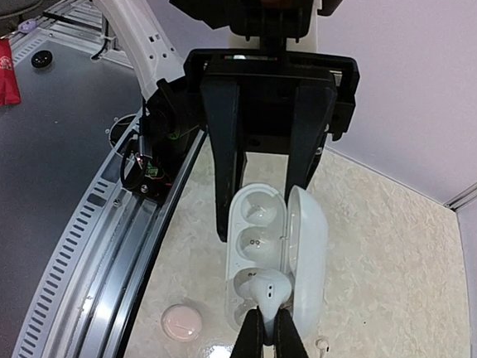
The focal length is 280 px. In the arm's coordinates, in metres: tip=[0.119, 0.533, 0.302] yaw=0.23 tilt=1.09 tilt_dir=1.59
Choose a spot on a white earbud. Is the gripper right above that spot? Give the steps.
White earbud: at (269, 287)
Spot straight below the gripper: (268, 320)
Offset right in the picture ≈ -0.004 m
Offset up in the picture ≈ 0.010 m
Picture right, in the arm's axes = (cos(yaw), sin(yaw)) = (cos(0.23), sin(0.23)) = (0.974, 0.228)
Picture up, in the arm's axes = (-sin(yaw), cos(yaw)) = (-0.228, 0.974)
Move = offset right * picture right + offset up * picture up = -0.004 * (0.974, 0.228) + 0.010 * (-0.228, 0.974) = (-0.006, 0.009) m
New position = tip + move = (0.119, 0.533) + (-0.006, 0.009) = (0.113, 0.542) m
Length of the move = sqrt((-0.006)^2 + 0.009^2) = 0.011 m
Lined up (within 0.02 m)? 0.011 < 0.02, so yes
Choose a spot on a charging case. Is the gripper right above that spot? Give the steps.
Charging case: at (273, 234)
Spot straight below the gripper: (268, 320)
Offset right in the picture ≈ 0.005 m
Offset up in the picture ≈ 0.037 m
Picture right, in the arm's axes = (cos(yaw), sin(yaw)) = (cos(0.23), sin(0.23)) = (0.974, 0.228)
Picture up, in the arm's axes = (-sin(yaw), cos(yaw)) = (-0.228, 0.974)
Move = offset right * picture right + offset up * picture up = 0.005 * (0.974, 0.228) + 0.037 * (-0.228, 0.974) = (-0.004, 0.037) m
New position = tip + move = (0.119, 0.533) + (-0.004, 0.037) = (0.115, 0.570) m
Length of the move = sqrt((-0.004)^2 + 0.037^2) = 0.037 m
Lined up (within 0.02 m)? 0.037 >= 0.02, so no
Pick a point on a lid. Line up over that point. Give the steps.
Lid: at (306, 220)
Spot straight below the gripper: (268, 320)
Offset right in the picture ≈ 0.007 m
Offset up in the picture ≈ 0.033 m
Picture right, in the arm's axes = (cos(yaw), sin(yaw)) = (cos(0.23), sin(0.23)) = (0.974, 0.228)
Picture up, in the arm's axes = (-sin(yaw), cos(yaw)) = (-0.228, 0.974)
Move = offset right * picture right + offset up * picture up = 0.007 * (0.974, 0.228) + 0.033 * (-0.228, 0.974) = (-0.001, 0.034) m
New position = tip + move = (0.119, 0.533) + (-0.001, 0.034) = (0.118, 0.567) m
Length of the move = sqrt((-0.001)^2 + 0.034^2) = 0.034 m
Lined up before the move (within 0.02 m)? 0.034 >= 0.02, so no
